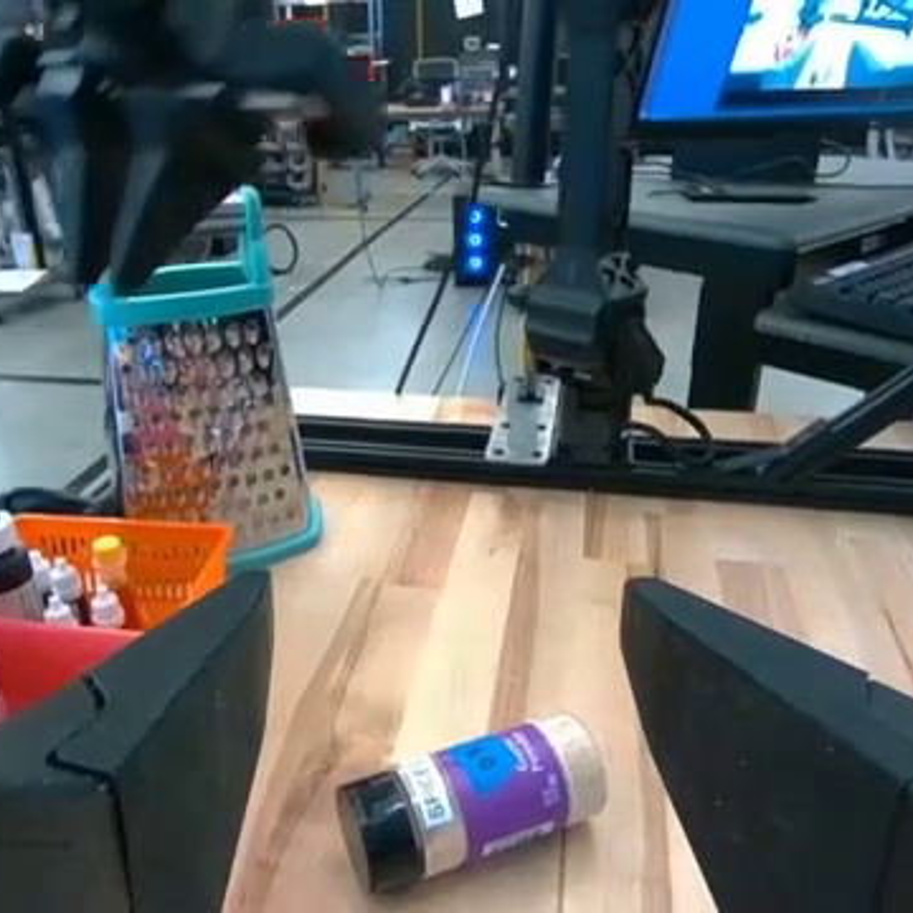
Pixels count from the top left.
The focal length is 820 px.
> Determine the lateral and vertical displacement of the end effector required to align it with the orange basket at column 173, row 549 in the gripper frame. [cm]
The gripper should go 13.9 centimeters to the left and 17.2 centimeters down.
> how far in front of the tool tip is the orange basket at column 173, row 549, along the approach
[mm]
374 millimeters along the approach axis.
